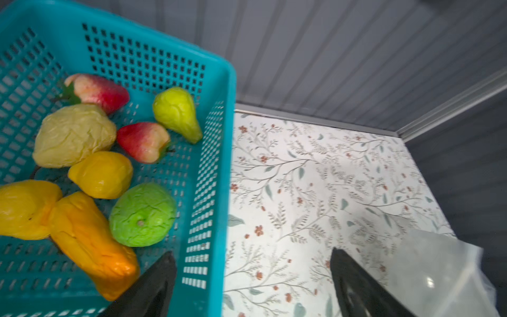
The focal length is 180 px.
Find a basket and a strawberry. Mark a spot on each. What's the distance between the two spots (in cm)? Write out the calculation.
Basket: at (60, 37), depth ≈ 24.5 cm
Strawberry: at (143, 139), depth ≈ 24.6 cm
Gap across the image ≈ 17.4 cm
Depth gap = 24.6 − 24.5 = 0.1 cm
Distance = √(gap across the image² + depth gap²) = √(17.4² + 0.1²) = 17.4 cm
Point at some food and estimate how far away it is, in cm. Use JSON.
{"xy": [143, 213], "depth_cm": 19.3}
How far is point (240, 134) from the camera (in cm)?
37.4
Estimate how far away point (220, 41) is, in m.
0.314
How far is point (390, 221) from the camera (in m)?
0.430
